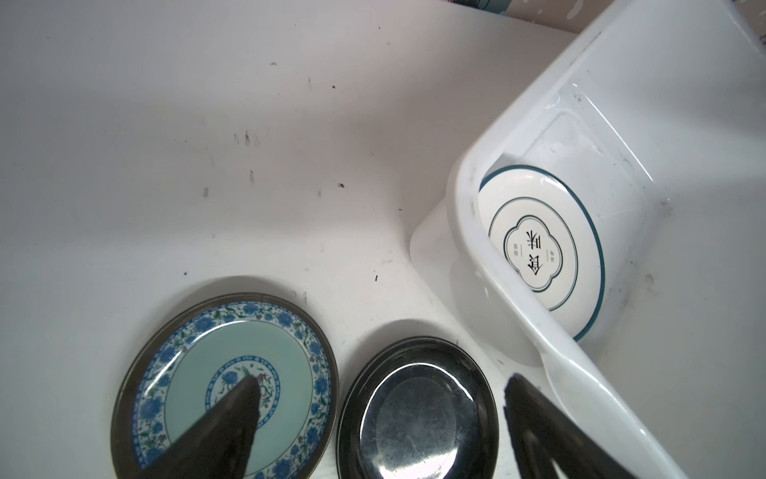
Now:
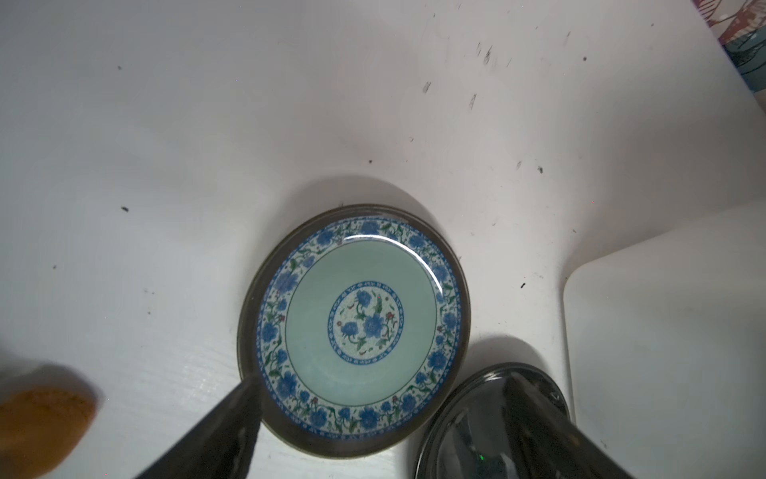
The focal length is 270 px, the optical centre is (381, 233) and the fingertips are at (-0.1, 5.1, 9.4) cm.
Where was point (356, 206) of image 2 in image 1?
[177, 318]
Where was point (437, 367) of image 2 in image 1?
[323, 391]
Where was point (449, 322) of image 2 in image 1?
[315, 350]
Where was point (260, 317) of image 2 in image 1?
[138, 449]
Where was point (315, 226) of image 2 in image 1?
[147, 354]
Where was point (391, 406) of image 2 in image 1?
[299, 447]
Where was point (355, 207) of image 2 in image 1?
[176, 319]
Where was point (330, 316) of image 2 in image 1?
[208, 409]
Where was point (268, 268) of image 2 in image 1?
[121, 410]
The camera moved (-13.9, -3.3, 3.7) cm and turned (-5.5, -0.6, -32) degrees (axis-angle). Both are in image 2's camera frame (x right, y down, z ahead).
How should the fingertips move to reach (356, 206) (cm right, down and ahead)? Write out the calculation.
In image 1: (177, 318)
Lens distortion: small
Without the rotation = (177, 318) rotated by (5.5, 0.6, 32) degrees = (175, 174)
Parallax in x = 175 - 356 = -181 px
Pixels from centre = 175 - 381 = -206 px
Depth = (focal length × move right - pixels from centre × move ahead) / parallax = (270 × (-13.9) - (-206) × 3.7) / (-181) = (-3753 - (-762.2)) / (-181) = -2990.8 / (-181) = 16.5 cm
Right of the camera ≈ -1.5 cm
Down from the camera ≈ -1.5 cm
Offset = (right, down, depth) - fingertips = (-1.5, -1.5, 16.5) - (-0.1, 5.1, 9.4) = (-1.4, -6.6, 7.1) cm
Between the fingers? no
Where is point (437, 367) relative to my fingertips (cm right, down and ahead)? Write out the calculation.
In image 1: (323, 391)
Lens distortion: small
Without the rotation = (323, 391) rotated by (5.5, 0.6, 32) degrees = (264, 308)
Parallax in x = 264 - 437 = -173 px
Pixels from centre = 264 - 381 = -117 px
Depth = (focal length × move right - pixels from centre × move ahead) / parallax = (270 × (-13.9) - (-117) × 3.7) / (-173) = (-3753 - (-432.9)) / (-173) = -3320.1 / (-173) = 19.2 cm
Right of the camera ≈ 4.0 cm
Down from the camera ≈ 8.9 cm
Offset = (right, down, depth) - fingertips = (4.0, 8.9, 19.2) - (-0.1, 5.1, 9.4) = (4.1, 3.8, 9.8) cm
Between the fingers? no
